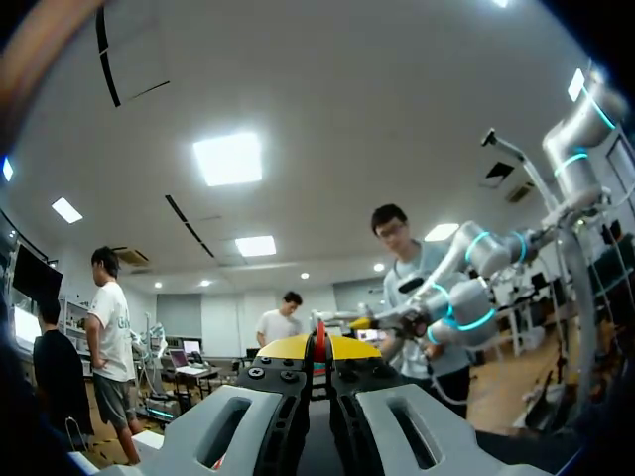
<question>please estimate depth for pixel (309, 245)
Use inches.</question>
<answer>About 140.8 in.</answer>
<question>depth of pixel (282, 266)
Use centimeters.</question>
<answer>I'd say 398.0 cm.</answer>
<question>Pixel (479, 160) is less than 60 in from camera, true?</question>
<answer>Nope</answer>
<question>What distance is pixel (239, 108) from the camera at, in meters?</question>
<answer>About 1.287 m.</answer>
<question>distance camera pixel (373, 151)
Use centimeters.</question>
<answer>Its depth is about 192.1 cm.</answer>
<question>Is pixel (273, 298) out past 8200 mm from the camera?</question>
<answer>Nope</answer>
